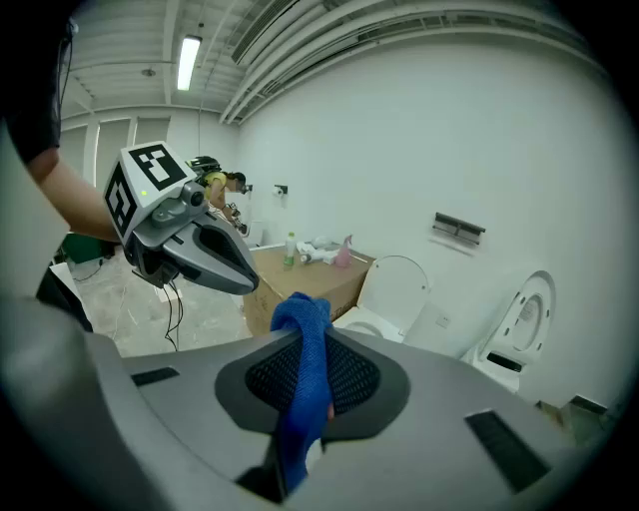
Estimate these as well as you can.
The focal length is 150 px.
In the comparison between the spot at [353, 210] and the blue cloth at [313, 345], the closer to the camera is the blue cloth at [313, 345].
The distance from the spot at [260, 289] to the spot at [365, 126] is 1422mm.
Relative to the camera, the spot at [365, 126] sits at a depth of 960mm.
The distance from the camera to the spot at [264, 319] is 757mm.
